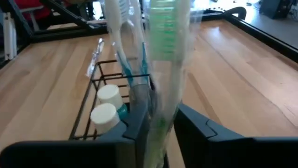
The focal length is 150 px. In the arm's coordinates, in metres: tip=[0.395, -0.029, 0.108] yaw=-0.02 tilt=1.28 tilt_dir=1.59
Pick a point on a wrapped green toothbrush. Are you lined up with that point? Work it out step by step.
Wrapped green toothbrush: pixel (167, 55)
Where the gripper would land, going straight down: (163, 108)
Gap right in the image ≈ 0.005 m
Gap up in the image ≈ 0.003 m
Image right, in the arm's axes = (cos(yaw), sin(yaw)) = (cos(-0.02), sin(-0.02)) = (1.000, -0.020)
Image up, in the arm's axes = (-sin(yaw), cos(yaw)) = (0.020, 1.000)
Move = gap right × image right + gap up × image up = 0.005 × (1.000, -0.020) + 0.003 × (0.020, 1.000) = (0.005, 0.003) m
Goal = tip + move = (0.395, -0.029) + (0.005, 0.003) = (0.400, -0.026) m
Length of the move = √(0.005² + 0.003²) = 0.006 m
Lined up (within 0.02 m)? 0.006 < 0.02, so yes
